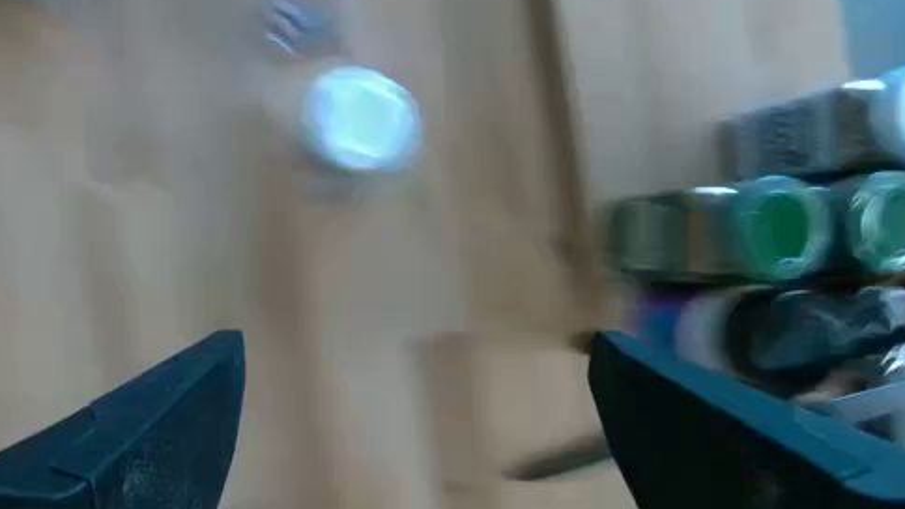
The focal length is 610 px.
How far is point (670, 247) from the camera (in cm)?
29.3
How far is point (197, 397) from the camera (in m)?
0.082
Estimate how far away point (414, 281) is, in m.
0.382
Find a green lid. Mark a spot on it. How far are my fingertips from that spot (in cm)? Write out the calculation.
Where the fingertips would meet: at (422, 354), depth ~ 10.9 cm
Green lid: at (782, 210), depth ~ 25.5 cm
Ahead = object depth - fingertip depth = 25.5 - 10.9 = 14.6 cm
Right of the fingertips ~ 16.7 cm
Down from the fingertips ~ -3.6 cm
Distance = sqrt(ahead**2 + right**2 + down**2) = sqrt(14.6**2 + 16.7**2 + (-3.6)**2) = 22.5 cm
